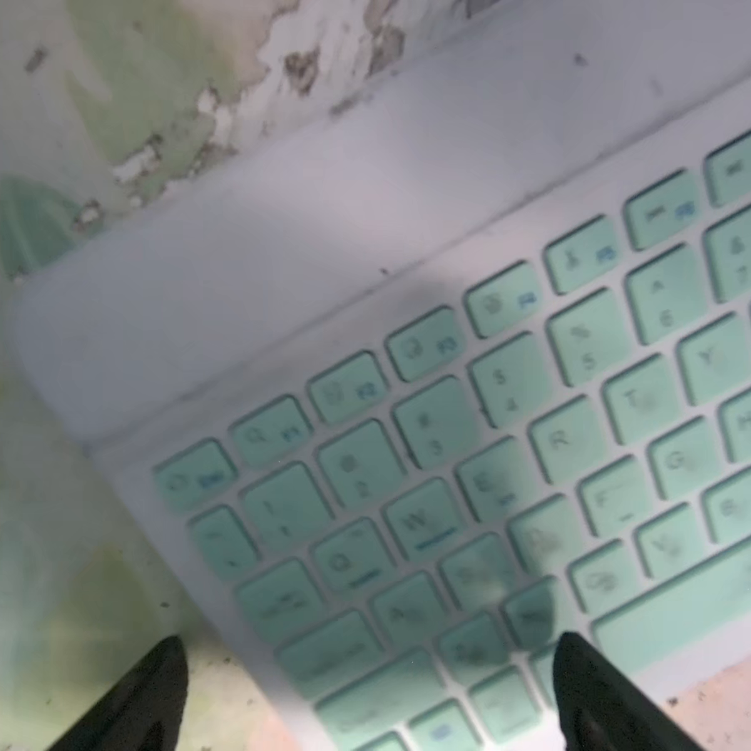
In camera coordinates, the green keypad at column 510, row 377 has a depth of 88 millimetres.
